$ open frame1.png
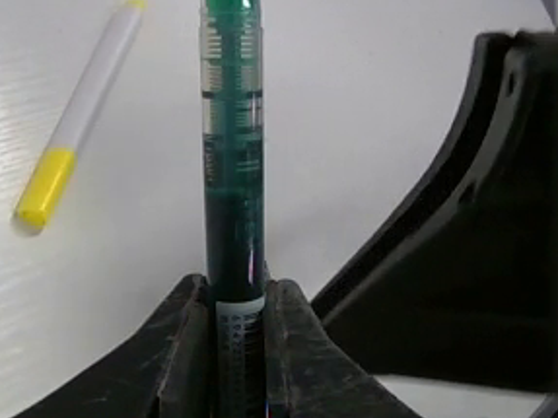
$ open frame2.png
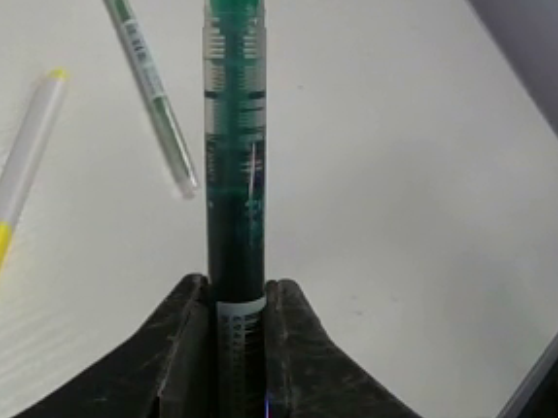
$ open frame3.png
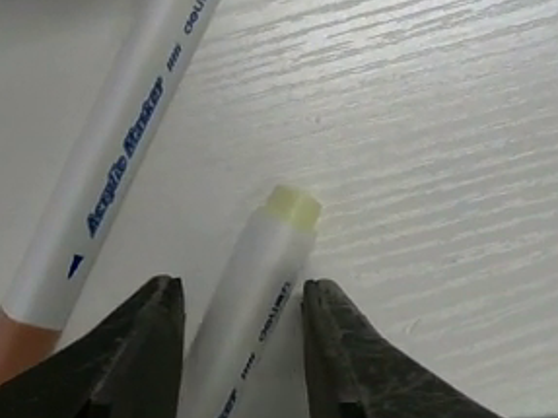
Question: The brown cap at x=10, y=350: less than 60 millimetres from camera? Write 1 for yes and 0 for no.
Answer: 0

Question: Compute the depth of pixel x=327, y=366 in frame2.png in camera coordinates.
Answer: 97 millimetres

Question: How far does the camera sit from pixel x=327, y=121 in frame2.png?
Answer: 493 millimetres

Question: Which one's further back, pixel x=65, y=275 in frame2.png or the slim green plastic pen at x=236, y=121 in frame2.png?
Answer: Pixel x=65, y=275 in frame2.png

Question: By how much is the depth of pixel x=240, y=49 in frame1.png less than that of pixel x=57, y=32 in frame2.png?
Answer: 270 millimetres

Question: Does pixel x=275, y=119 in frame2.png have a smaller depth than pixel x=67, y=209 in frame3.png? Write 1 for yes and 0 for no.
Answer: 0

